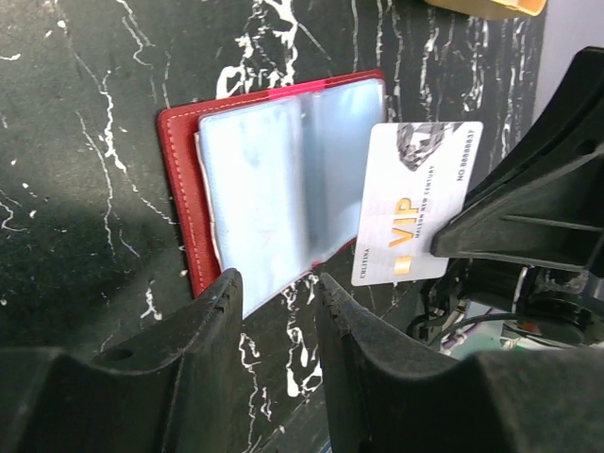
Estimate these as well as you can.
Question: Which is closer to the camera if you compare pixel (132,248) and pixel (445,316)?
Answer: pixel (132,248)

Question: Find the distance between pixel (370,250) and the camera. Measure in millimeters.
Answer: 206 mm

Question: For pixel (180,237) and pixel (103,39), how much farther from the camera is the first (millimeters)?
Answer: 40 mm

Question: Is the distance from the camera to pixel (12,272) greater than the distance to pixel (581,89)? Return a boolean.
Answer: false

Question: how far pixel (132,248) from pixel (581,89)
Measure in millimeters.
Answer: 217 mm

